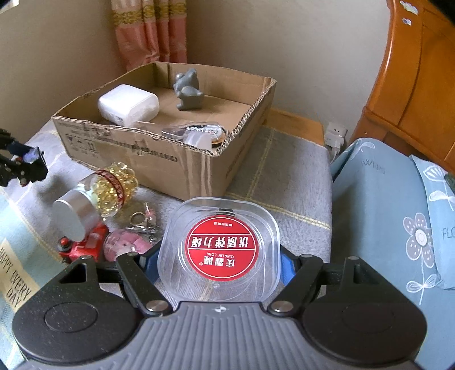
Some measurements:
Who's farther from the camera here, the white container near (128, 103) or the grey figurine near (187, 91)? the grey figurine
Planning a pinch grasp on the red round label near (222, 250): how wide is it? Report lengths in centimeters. 4.0 centimeters
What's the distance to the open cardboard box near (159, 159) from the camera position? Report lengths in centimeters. 18.9 centimeters
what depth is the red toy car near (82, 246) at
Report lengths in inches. 6.0 inches
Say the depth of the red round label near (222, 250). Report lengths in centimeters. 11.1 centimeters
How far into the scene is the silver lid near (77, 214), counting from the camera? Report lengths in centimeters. 13.1 centimeters
